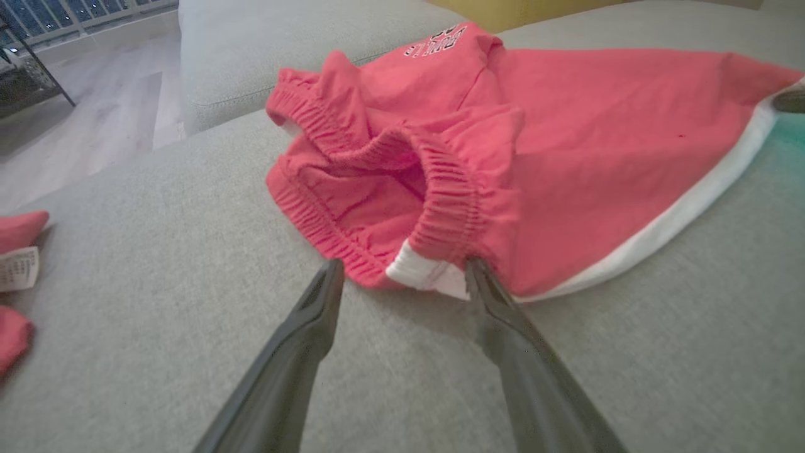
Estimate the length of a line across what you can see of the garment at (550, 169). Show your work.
Physical size ≈ 22.2 cm
Edges: (293, 140), (724, 190)
Apparent size = √((724 − 293)² + (190 − 140)²) = 434 px
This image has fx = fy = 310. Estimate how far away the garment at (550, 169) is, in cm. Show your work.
Depth = focal length × physical size ÷ apparent size = 310 × 22.2 ÷ 434 = 15.9 cm
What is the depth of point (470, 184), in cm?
10.6
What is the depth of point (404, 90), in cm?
19.3
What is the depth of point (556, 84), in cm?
20.5
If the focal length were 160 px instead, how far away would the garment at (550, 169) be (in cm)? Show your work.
Depth = focal length × physical size ÷ apparent size = 160 × 22.2 ÷ 434 = 8.2 cm
